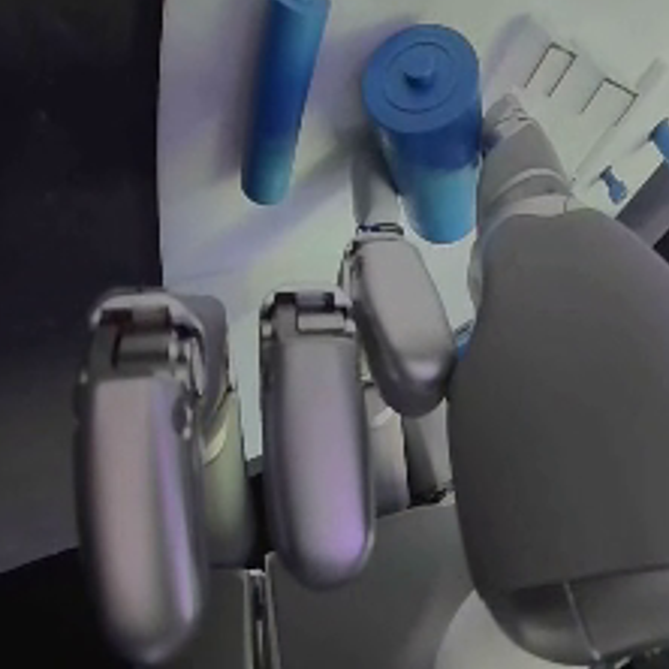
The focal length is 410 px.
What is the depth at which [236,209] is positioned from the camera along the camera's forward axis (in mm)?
134

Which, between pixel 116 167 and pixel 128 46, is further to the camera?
pixel 116 167

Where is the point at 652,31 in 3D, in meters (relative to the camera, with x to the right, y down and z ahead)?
(0.148, -0.119, 0.129)

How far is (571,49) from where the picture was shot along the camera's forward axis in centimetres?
10.9

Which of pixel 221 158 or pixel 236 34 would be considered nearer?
pixel 236 34

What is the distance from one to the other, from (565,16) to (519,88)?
3.1cm

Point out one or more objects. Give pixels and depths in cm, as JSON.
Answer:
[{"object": "blue cylinder", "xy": [429, 125], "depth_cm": 9.3}, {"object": "blue rod", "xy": [281, 85], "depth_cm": 8.7}]

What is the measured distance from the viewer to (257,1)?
8.4 cm

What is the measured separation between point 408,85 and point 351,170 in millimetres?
45

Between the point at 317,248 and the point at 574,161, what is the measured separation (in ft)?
0.43

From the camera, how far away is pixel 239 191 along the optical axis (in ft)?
0.42

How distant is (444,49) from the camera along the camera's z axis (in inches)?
3.64

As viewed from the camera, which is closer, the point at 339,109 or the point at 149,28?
the point at 149,28

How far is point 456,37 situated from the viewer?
9.2 centimetres

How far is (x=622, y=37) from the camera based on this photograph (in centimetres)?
12.8

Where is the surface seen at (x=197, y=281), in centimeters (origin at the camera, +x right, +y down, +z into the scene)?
(-5.2, -1.4, 15.3)

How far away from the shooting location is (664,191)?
349 millimetres
